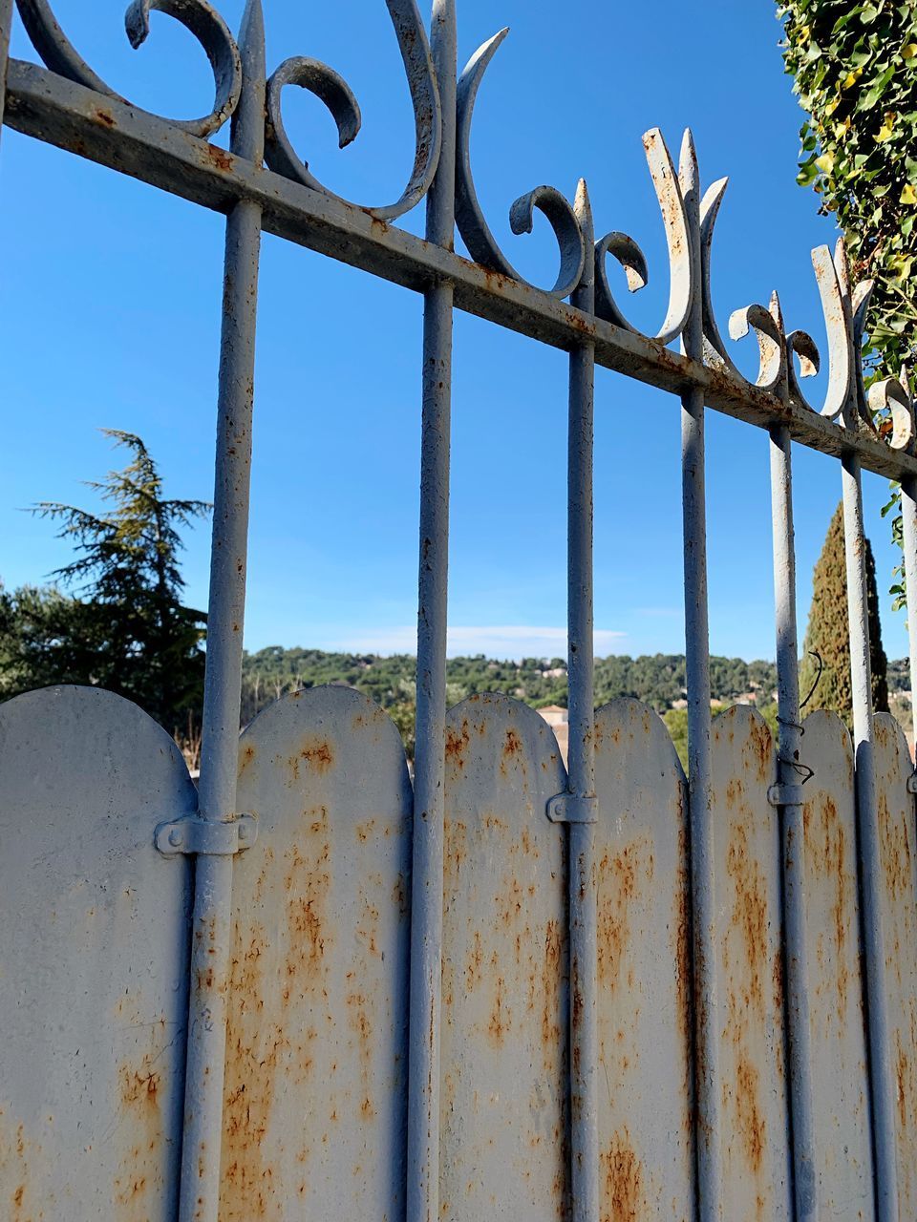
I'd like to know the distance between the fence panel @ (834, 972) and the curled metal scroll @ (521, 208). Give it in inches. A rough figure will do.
about 30 inches

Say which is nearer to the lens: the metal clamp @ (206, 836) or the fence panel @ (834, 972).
the metal clamp

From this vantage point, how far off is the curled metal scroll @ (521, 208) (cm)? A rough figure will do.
about 86 centimetres

